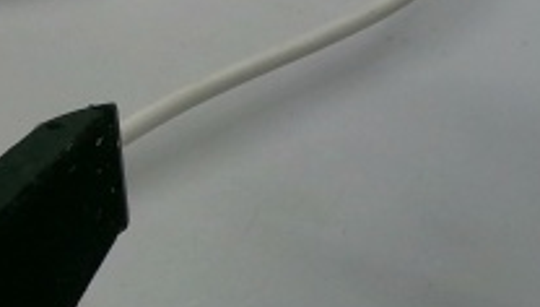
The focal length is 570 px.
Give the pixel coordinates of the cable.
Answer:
(349,19)

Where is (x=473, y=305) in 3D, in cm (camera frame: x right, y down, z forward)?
(4.9, 3.6, 13.7)

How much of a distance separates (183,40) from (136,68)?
0.069 ft

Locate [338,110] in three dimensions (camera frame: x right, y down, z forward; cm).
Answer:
(2.3, -1.4, 18.2)

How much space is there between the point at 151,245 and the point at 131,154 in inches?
1.40

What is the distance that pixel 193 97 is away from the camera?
18.5 cm

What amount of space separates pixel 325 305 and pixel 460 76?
3.48 inches

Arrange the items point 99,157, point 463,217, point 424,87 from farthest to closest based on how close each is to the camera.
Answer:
point 424,87 → point 463,217 → point 99,157

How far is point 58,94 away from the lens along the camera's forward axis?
8.23 inches

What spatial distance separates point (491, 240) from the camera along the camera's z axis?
0.15 metres

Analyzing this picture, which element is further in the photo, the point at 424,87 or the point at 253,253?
the point at 424,87

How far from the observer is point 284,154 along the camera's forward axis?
175 millimetres

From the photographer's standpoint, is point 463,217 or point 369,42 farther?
point 369,42

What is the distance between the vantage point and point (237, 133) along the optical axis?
0.18 meters

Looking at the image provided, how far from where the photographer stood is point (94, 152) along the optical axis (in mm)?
88

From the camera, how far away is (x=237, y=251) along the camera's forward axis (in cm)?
15.8

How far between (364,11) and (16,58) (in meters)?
0.14

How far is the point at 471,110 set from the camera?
0.17m
